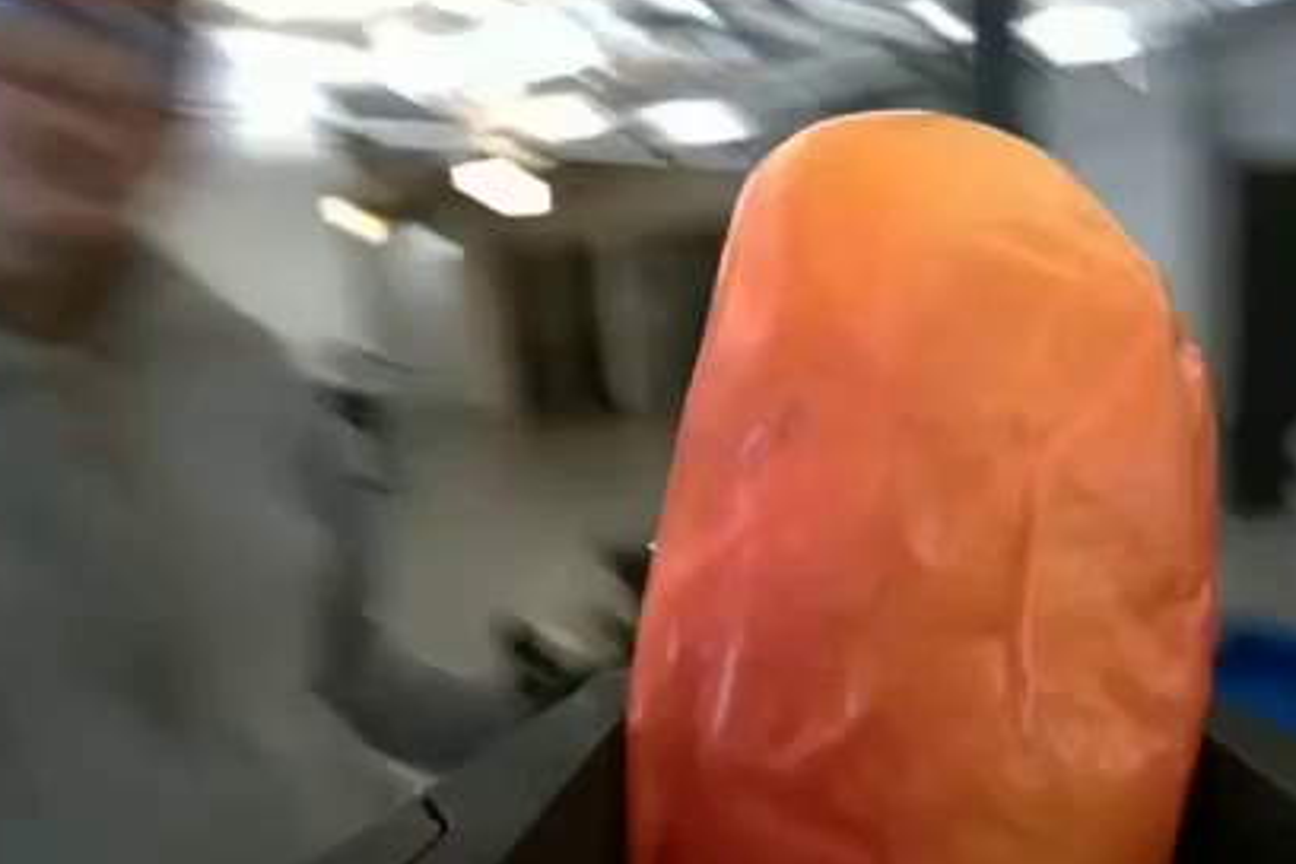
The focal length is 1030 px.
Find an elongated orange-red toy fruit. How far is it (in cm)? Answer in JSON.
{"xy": [929, 640], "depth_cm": 8.1}
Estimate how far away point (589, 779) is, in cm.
8.1
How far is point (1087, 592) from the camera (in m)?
0.082
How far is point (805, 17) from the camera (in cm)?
415.2
